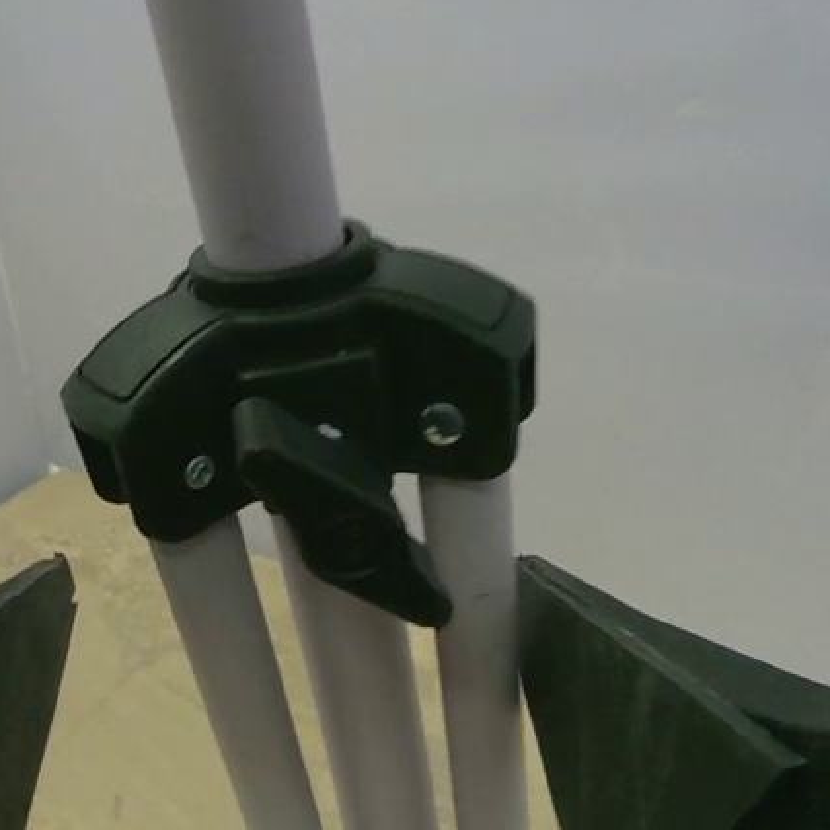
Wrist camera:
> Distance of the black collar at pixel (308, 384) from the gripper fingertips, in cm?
5.9 cm.
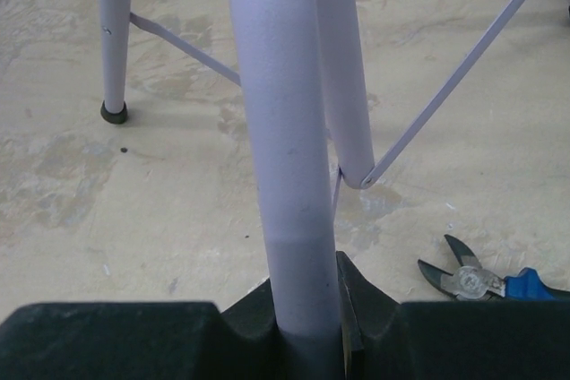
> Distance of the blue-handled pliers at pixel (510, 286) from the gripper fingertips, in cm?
11.5 cm.
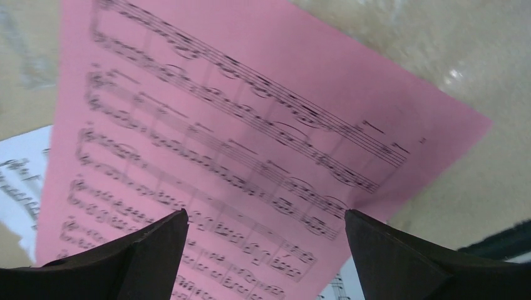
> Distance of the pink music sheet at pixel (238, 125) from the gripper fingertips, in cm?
5.5 cm.
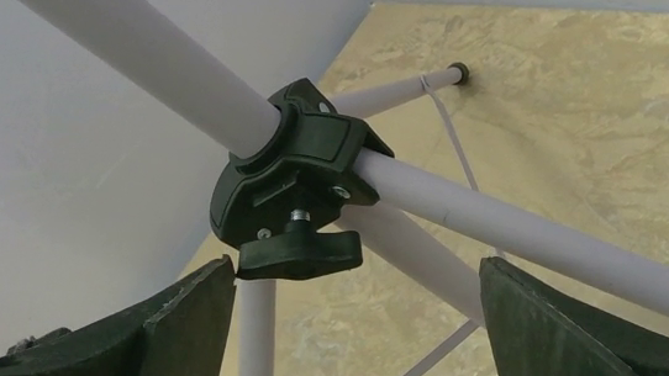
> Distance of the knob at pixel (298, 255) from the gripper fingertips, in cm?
1.8 cm.
